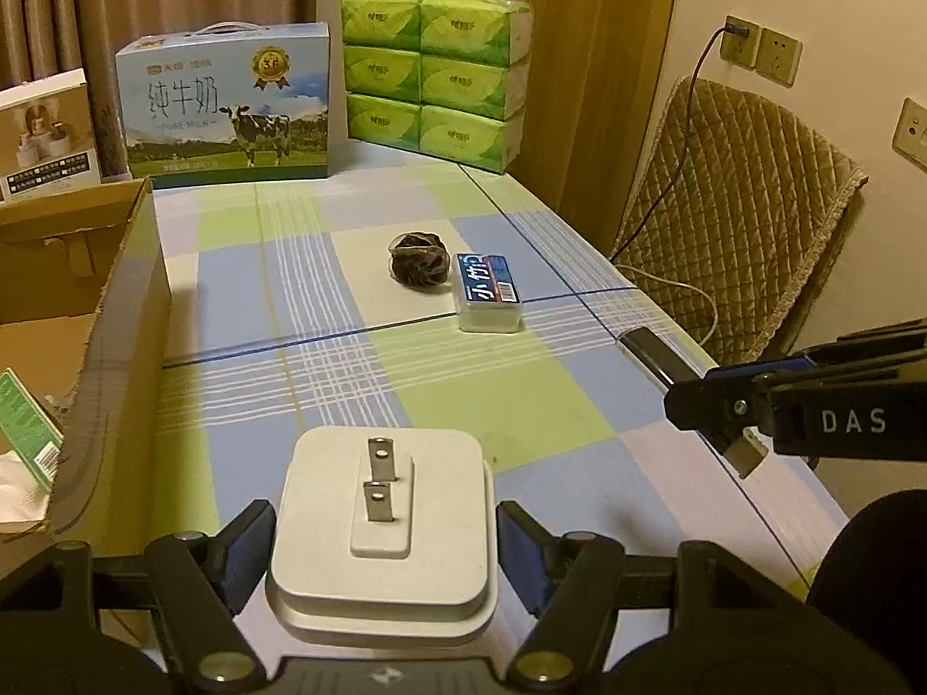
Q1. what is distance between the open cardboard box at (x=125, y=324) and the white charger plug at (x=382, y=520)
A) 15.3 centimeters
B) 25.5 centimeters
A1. B

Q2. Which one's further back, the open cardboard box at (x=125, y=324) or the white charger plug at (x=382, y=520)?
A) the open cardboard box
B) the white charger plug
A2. A

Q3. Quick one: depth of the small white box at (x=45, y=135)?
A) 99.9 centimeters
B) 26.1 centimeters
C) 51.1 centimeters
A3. C

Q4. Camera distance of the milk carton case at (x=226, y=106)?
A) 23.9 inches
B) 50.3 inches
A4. A

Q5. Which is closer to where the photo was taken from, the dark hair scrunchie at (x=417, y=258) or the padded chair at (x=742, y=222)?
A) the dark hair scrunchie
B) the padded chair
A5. A

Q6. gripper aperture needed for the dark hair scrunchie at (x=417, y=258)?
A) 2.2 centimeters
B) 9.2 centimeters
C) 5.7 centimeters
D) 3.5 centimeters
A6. C

